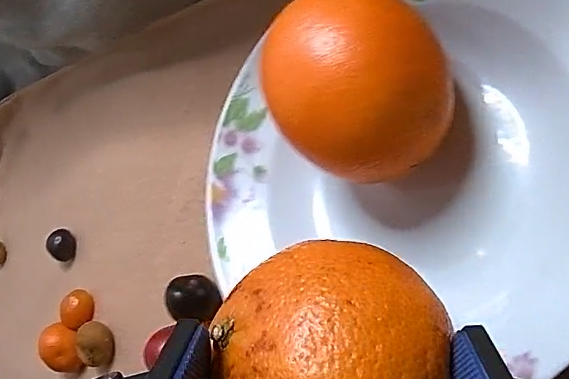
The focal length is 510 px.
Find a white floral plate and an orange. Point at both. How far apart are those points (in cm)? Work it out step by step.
White floral plate: at (530, 221), depth ≈ 15.9 cm
Orange: at (355, 71), depth ≈ 14.9 cm
Difference in the image plane ≈ 7.4 cm
Depth difference = 15.9 - 14.9 = 1.0 cm
Straight-line distance = √(difference in the image plane² + depth difference²) = √(7.4² + 1.0²) = 7.5 cm
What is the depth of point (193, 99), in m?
0.288
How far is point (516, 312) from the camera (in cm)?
14.9
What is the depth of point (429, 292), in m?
0.121
